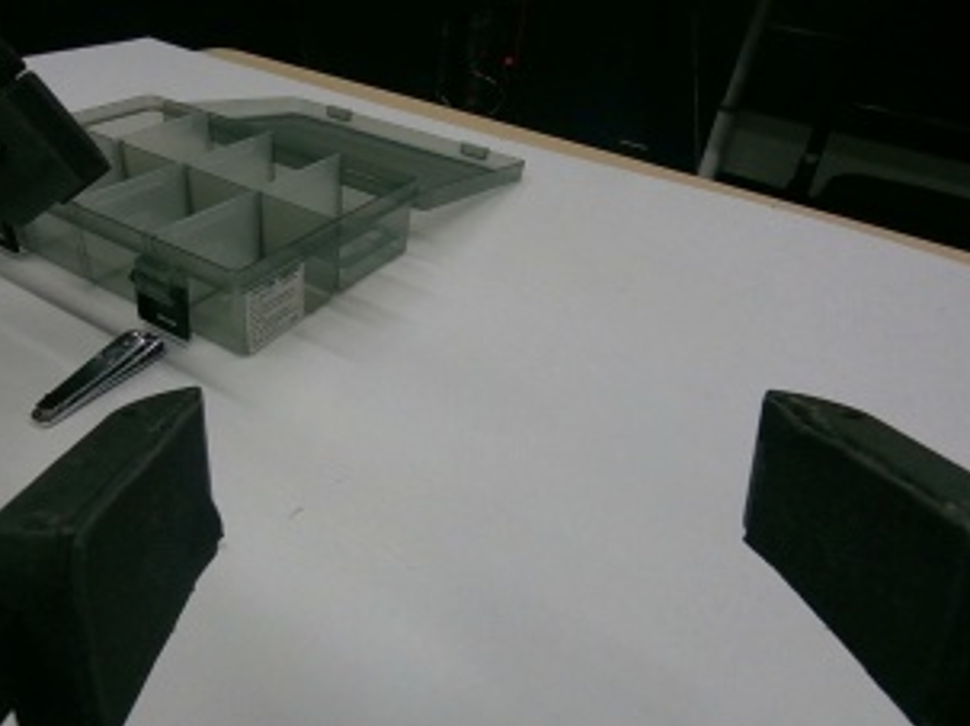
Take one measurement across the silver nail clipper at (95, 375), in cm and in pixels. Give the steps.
Physical size ~ 5.5 cm
Edges: (33, 417), (156, 336)
Apparent size = sqrt((156 - 33)**2 + (417 - 336)**2) = 147 px
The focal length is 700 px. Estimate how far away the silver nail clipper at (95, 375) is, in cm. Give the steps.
Distance = focal length * physical size / apparent size = 700 * 5.5 / 147 = 26.2 cm
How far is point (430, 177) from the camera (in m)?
0.438
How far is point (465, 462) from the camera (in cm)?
25.0
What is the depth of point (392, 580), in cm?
20.7
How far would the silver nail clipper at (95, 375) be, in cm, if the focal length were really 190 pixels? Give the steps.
Distance = focal length * physical size / apparent size = 190 * 5.5 / 147 = 7.1 cm
